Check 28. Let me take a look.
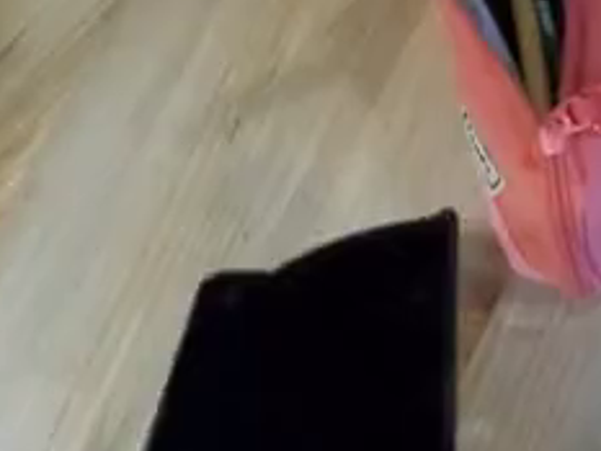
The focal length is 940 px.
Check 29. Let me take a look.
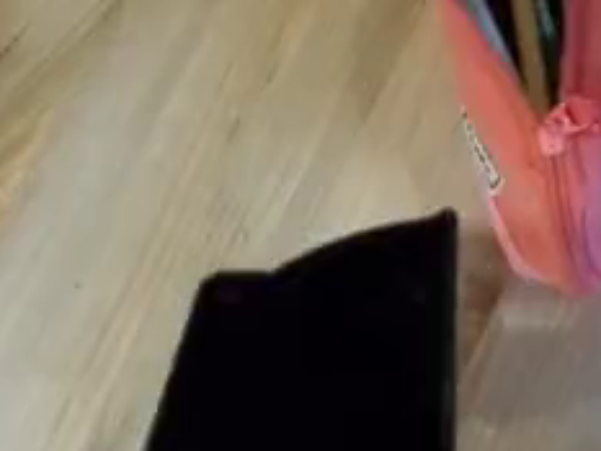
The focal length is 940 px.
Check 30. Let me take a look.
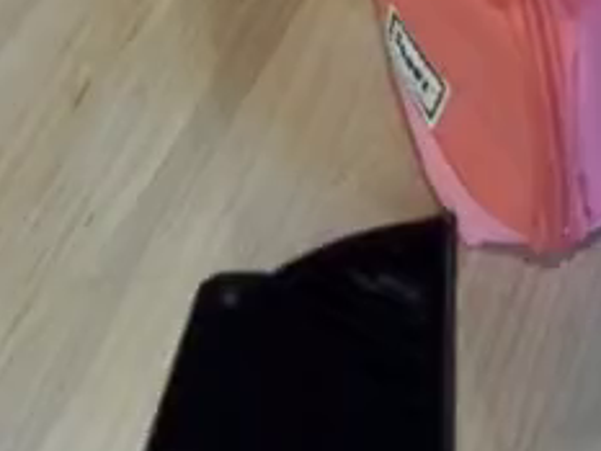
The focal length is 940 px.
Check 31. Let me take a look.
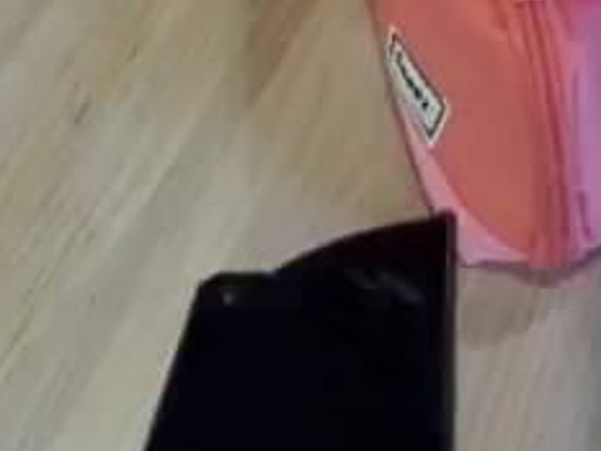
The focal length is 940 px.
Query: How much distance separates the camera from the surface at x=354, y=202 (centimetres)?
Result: 32.5
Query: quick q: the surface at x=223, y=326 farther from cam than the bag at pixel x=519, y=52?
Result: Nope.
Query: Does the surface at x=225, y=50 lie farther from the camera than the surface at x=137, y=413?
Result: Yep.
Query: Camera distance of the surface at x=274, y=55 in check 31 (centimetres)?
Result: 35.4
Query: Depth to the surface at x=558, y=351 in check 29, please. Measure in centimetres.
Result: 39.9
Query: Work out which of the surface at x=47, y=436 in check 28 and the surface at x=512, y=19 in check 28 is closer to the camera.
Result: surface at x=512, y=19 in check 28
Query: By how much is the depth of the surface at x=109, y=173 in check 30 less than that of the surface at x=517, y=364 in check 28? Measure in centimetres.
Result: 6.6
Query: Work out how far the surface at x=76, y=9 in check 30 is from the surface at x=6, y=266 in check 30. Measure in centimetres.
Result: 10.2
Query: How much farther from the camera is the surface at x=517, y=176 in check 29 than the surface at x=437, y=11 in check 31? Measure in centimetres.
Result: 7.9
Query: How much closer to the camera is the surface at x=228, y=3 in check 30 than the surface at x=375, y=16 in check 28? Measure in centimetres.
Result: 7.8
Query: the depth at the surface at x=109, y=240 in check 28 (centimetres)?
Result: 46.0
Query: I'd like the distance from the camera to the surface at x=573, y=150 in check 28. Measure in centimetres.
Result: 31.7
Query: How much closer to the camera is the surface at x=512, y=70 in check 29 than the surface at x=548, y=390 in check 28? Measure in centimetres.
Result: 7.5
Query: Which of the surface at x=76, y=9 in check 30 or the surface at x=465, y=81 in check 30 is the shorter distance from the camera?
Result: surface at x=465, y=81 in check 30
